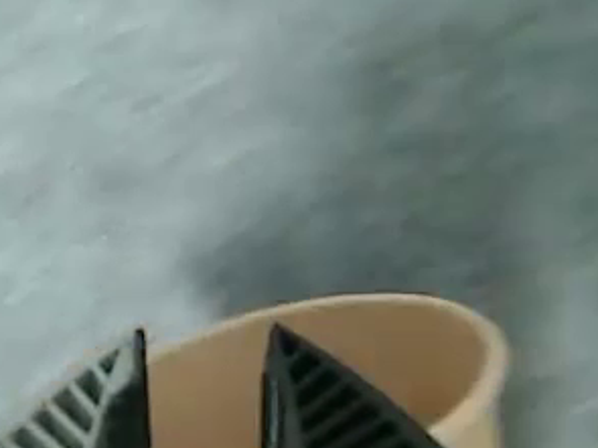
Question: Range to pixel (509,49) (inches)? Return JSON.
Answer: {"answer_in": 7.8}

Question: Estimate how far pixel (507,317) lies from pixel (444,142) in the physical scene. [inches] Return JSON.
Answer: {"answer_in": 1.6}

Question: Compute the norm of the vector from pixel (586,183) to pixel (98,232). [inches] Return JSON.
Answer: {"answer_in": 4.3}

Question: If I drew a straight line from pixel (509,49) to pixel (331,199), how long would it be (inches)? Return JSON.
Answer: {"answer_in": 1.9}

